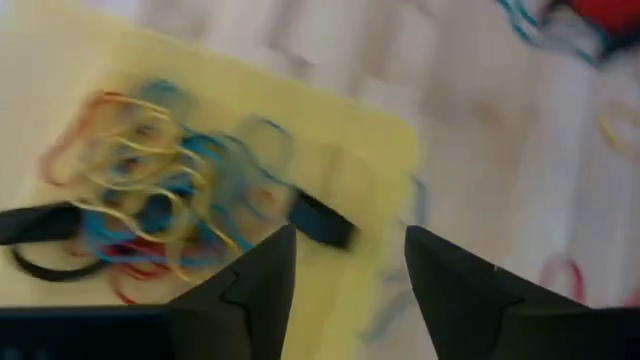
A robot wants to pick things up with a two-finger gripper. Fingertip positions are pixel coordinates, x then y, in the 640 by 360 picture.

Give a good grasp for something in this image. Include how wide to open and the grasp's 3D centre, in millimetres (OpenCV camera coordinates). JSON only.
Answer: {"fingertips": [[302, 253], [338, 196]], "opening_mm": 47, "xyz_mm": [-1, 29, 228]}

